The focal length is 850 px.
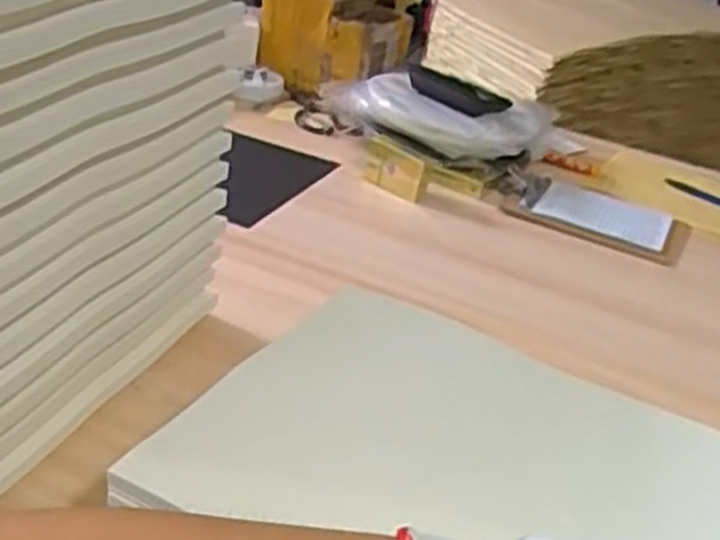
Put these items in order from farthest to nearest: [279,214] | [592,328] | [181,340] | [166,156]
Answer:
[279,214], [592,328], [181,340], [166,156]

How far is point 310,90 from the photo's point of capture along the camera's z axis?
1391 mm

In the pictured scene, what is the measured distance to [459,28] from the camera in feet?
8.158

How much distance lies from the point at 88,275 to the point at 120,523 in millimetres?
281

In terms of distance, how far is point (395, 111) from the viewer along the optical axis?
119.6 centimetres

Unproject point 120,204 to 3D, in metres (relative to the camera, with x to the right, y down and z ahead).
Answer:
(-0.172, -0.047, 0.599)

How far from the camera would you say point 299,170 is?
113.9 cm

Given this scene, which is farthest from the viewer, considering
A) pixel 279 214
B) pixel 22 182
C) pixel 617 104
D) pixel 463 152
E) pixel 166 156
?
pixel 617 104

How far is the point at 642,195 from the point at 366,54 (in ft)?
1.428

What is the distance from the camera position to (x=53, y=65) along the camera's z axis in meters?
0.488

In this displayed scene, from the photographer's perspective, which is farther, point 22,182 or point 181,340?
point 181,340

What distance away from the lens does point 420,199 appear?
1130mm

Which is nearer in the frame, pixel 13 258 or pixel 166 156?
pixel 13 258

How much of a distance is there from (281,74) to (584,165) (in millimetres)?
480

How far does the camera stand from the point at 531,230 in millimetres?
1085

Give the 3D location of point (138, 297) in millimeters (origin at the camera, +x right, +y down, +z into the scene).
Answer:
(-176, 21, 658)

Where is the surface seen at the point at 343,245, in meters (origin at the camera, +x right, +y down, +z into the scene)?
(-0.023, -0.027, 0.988)

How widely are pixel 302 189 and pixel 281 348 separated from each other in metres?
0.566

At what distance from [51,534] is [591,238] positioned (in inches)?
34.17

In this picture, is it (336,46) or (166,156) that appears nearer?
(166,156)

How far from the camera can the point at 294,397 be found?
1.642 feet

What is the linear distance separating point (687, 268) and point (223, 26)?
2.132 feet

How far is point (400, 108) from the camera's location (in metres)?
1.199
